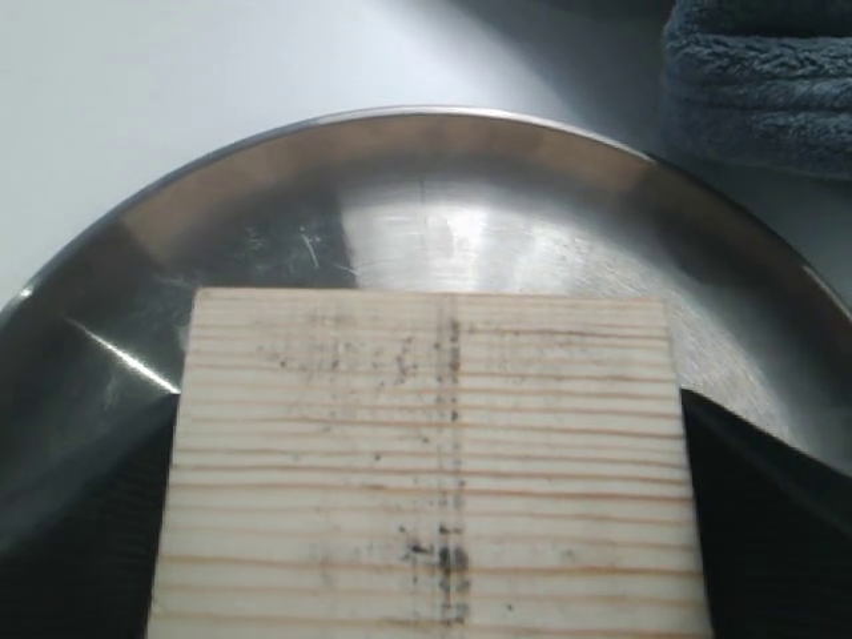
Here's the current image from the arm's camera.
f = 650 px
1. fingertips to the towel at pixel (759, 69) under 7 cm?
No.
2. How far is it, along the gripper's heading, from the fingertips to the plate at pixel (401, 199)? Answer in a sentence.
Looking down the gripper's axis, the fingertips are behind the plate at pixel (401, 199) by 97 mm.
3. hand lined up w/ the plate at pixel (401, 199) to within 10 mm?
No.
